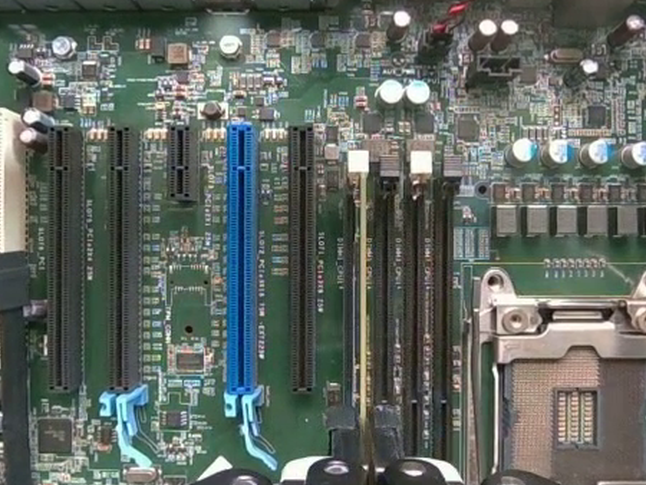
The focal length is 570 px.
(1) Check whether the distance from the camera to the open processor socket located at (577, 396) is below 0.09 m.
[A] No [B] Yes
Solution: A
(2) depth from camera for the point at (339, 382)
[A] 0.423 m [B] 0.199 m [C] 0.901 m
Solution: B
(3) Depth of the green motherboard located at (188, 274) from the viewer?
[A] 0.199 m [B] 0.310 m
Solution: A
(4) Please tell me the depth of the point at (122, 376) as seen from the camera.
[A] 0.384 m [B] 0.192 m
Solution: B
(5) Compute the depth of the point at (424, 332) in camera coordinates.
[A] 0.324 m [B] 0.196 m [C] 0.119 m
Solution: B
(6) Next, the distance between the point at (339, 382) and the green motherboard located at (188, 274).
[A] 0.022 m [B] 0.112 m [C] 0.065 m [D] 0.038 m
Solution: C
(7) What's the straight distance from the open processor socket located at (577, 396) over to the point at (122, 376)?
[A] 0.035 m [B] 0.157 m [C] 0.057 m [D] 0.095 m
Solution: B
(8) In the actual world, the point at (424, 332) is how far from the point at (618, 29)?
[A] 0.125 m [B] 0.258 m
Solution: A
